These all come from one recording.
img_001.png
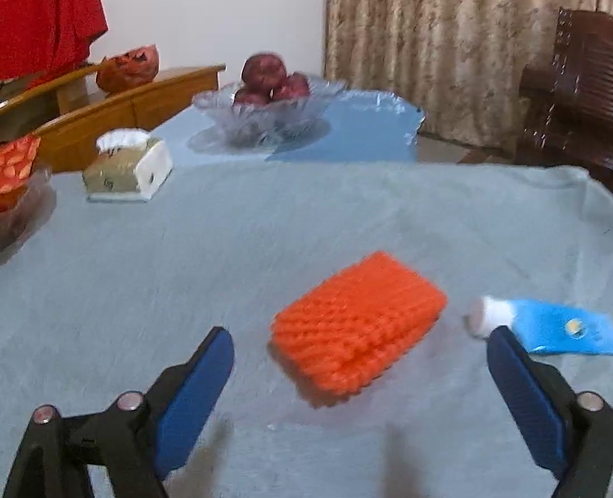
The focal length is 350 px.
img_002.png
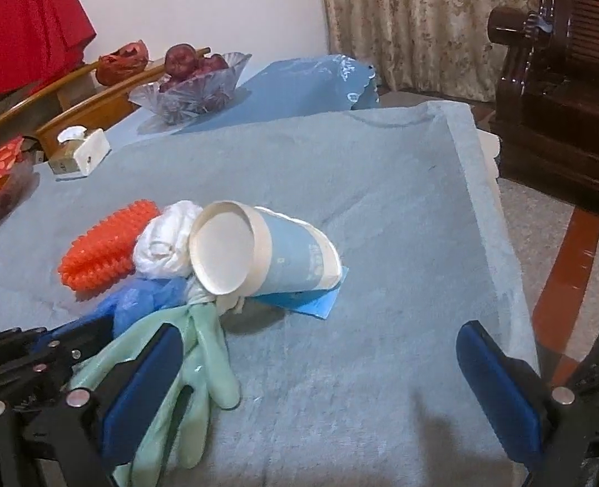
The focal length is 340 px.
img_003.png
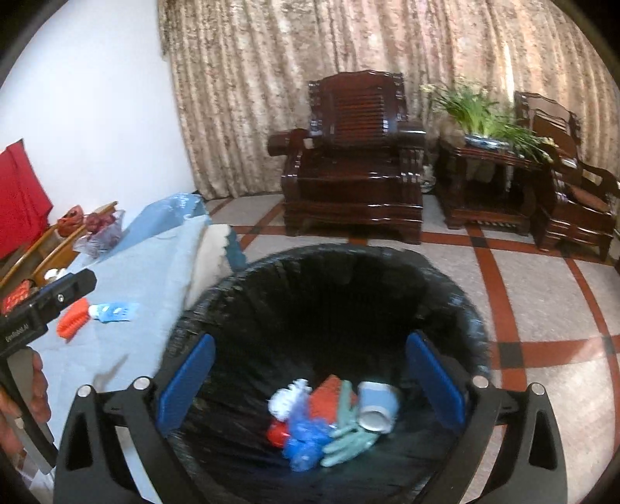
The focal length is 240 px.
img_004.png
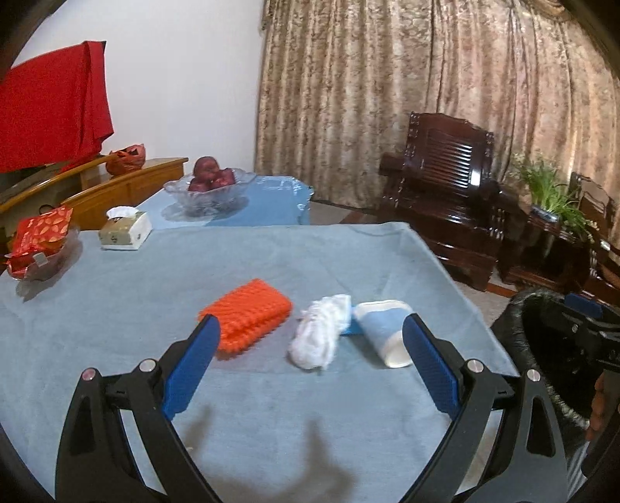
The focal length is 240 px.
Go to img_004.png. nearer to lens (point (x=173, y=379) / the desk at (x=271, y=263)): Point (x=173, y=379).
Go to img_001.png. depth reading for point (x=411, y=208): 349 mm.
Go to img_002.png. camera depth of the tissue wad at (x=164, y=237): 178 mm.
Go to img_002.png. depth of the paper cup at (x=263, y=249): 171 mm.
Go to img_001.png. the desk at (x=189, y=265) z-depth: 308 mm.
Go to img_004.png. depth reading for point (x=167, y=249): 419 mm.
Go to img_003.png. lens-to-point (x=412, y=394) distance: 281 mm.
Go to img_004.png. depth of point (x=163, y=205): 664 mm.
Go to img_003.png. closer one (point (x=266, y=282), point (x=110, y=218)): Point (x=266, y=282).
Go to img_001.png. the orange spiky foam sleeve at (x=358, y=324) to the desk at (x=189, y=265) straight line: 184 mm.
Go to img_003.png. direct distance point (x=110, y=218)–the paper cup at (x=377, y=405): 991 mm.
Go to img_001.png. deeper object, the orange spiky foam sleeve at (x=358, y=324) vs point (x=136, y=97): Point (x=136, y=97).
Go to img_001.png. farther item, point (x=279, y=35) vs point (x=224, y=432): Point (x=279, y=35).
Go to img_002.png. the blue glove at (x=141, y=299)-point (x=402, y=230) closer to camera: The blue glove at (x=141, y=299).
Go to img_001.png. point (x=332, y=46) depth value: 2183 mm.
